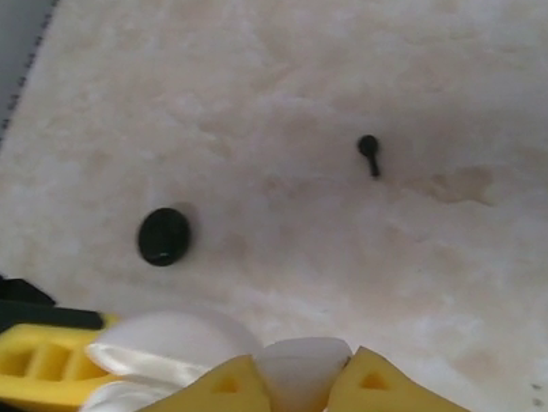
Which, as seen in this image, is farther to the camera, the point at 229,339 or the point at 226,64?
the point at 226,64

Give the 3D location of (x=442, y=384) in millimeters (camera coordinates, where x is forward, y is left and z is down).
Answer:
(327, -104, 109)

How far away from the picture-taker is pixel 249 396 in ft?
0.26

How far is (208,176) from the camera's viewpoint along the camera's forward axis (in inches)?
18.17

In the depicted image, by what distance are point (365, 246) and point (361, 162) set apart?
0.07 m

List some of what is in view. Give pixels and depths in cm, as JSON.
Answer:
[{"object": "black earbud", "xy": [370, 152], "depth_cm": 38.5}, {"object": "whitish earbud", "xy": [303, 377], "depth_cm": 8.2}]

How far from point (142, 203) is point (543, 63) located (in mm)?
345

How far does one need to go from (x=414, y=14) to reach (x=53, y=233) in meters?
0.39

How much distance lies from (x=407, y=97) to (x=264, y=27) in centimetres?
16.1

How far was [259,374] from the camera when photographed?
0.09 meters

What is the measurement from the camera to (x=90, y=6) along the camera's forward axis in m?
0.62

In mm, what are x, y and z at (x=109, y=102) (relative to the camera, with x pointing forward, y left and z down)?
(552, 169, -106)

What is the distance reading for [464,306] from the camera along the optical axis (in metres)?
0.33

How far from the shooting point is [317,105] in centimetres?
43.0

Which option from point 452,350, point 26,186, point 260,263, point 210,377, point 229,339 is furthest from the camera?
point 26,186

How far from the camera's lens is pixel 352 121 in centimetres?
41.0

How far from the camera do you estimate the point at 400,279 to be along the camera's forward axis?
0.36m

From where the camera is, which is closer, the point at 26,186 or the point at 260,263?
the point at 260,263
